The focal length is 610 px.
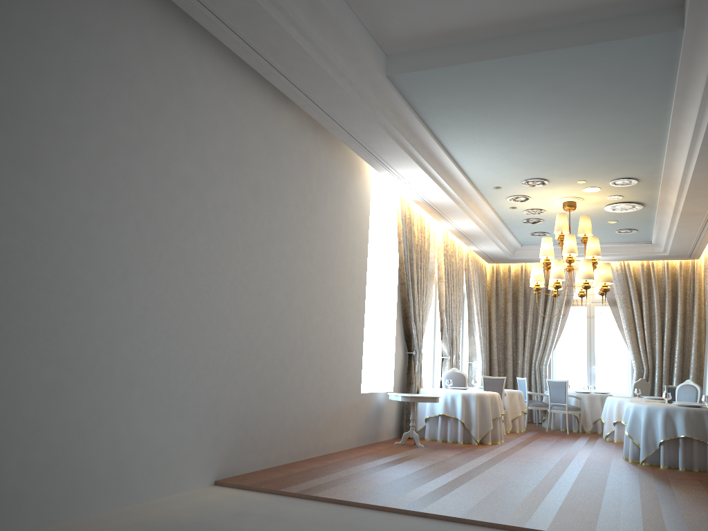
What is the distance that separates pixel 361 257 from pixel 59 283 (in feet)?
17.5

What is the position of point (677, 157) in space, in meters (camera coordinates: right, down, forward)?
(4.51, -1.51, 8.55)

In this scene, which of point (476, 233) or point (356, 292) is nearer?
point (356, 292)

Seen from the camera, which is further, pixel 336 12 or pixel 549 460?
pixel 549 460

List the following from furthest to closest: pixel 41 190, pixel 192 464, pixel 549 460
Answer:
pixel 549 460 → pixel 192 464 → pixel 41 190

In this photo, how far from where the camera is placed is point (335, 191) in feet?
27.5

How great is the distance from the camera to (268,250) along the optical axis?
22.3ft

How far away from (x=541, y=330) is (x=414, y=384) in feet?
20.6

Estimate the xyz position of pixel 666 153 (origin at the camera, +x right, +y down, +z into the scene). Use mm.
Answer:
(4314, -1543, 8474)

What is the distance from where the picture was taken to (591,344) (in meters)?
15.5

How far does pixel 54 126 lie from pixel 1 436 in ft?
6.87

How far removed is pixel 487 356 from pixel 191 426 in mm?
11372

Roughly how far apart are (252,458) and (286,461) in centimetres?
73

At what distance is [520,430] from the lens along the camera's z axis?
12666 millimetres

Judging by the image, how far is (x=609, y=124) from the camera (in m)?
7.72

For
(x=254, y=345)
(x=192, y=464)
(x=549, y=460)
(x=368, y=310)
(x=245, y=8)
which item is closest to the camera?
(x=245, y=8)

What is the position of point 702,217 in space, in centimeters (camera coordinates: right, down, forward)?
(613, -85, 1080)

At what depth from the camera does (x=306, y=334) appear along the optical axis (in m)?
7.56

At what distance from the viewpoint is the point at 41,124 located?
4179mm

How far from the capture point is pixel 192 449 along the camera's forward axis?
18.2 feet

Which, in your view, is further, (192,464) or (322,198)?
(322,198)

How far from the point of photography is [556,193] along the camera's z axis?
35.2 ft

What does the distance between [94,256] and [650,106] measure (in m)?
6.26
